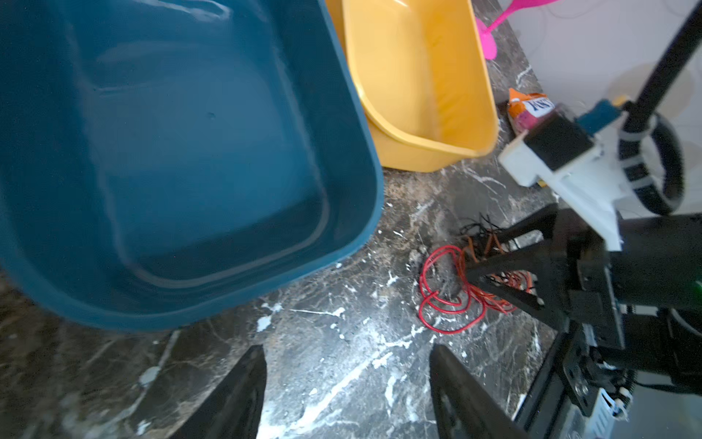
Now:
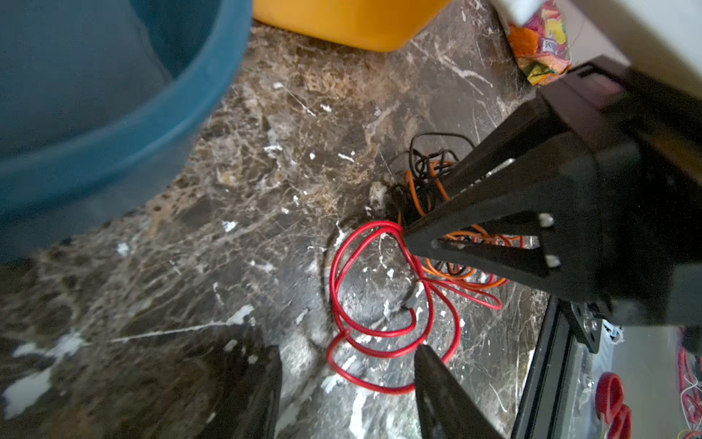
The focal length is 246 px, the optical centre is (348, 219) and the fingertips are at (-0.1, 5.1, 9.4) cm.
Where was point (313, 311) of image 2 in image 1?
[372, 319]
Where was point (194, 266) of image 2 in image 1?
[322, 282]
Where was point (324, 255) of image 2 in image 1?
[381, 289]
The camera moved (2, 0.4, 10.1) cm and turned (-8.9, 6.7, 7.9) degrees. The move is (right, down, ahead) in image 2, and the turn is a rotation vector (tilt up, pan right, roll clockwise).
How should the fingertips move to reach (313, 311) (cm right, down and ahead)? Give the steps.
Match in image 1: (372, 319)
Lens distortion: small
Without the rotation = (372, 319) rotated by (8.9, -6.7, -7.9) degrees = (353, 274)
Disparity in x = 353 - 313 = 40 px
Pixels from centre = 353 - 348 = 5 px
Depth = (focal length * move right - pixels from centre * move ahead) / disparity = (246 * 2 - 5 * 10.1) / 40 = (492 - 50.5) / 40 = 441.5 / 40 = 11.0 cm
Right of the camera ~ -1.6 cm
Down from the camera ~ 3.9 cm
Offset = (right, down, depth) - fingertips = (-1.6, 3.9, 11.0) - (-0.1, 5.1, 9.4) = (-1.5, -1.2, 1.6) cm
Between the fingers? no
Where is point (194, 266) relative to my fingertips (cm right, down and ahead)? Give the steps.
Match in image 1: (322, 282)
Lens distortion: small
Without the rotation = (322, 282) rotated by (8.9, -6.7, -7.9) degrees = (300, 248)
Disparity in x = 300 - 194 = 106 px
Pixels from centre = 300 - 348 = -48 px
Depth = (focal length * move right - pixels from centre * move ahead) / disparity = (246 * 2 - (-48) * 10.1) / 106 = (492 - (-484.8)) / 106 = 976.8 / 106 = 9.2 cm
Right of the camera = (x - centre x) * depth / focal length = (194 - 348) * 9.2 / 246 = -5.8 cm
Down from the camera = (y - centre y) * depth / focal length = (266 - 219) * 9.2 / 246 = 1.8 cm
Offset = (right, down, depth) - fingertips = (-5.8, 1.8, 9.2) - (-0.1, 5.1, 9.4) = (-5.7, -3.3, -0.2) cm
Between the fingers? no
